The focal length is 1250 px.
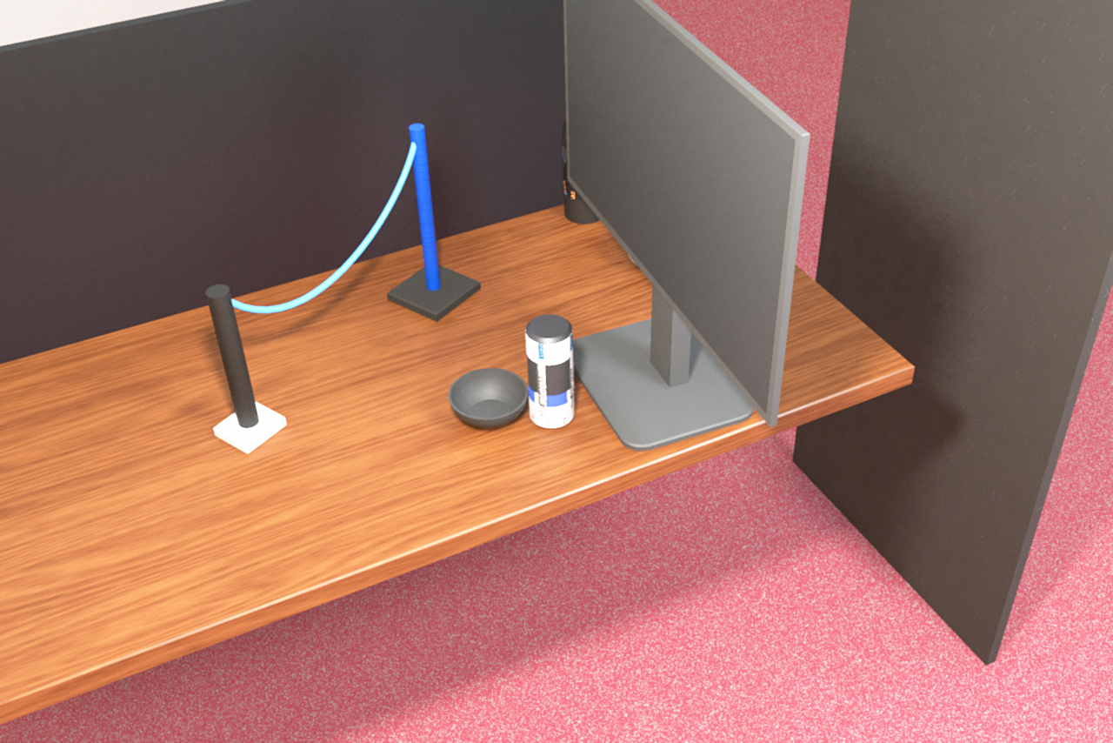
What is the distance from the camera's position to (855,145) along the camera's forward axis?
200.6cm

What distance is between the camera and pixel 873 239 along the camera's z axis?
2.037 m

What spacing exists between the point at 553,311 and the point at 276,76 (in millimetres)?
568

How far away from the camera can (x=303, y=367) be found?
5.179ft

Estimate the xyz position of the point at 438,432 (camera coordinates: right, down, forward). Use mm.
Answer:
(-139, 72, 1477)

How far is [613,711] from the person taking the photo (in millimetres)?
2060

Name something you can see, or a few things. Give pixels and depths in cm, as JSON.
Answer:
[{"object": "monitor", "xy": [683, 222], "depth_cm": 132.5}]

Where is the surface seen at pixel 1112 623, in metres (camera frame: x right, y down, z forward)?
(0.963, 0.436, 2.174)

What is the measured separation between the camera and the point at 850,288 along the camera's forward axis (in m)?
2.138

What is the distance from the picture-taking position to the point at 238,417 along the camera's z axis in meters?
1.460

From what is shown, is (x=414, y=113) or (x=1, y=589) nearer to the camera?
(x=1, y=589)

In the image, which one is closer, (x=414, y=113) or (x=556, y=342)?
(x=556, y=342)

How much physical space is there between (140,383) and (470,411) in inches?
16.62

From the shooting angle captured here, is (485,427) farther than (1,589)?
Yes

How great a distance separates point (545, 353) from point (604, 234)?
44.1cm

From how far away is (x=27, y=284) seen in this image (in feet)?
6.066

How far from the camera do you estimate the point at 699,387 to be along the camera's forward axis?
4.964ft

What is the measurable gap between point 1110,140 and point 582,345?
2.274 ft
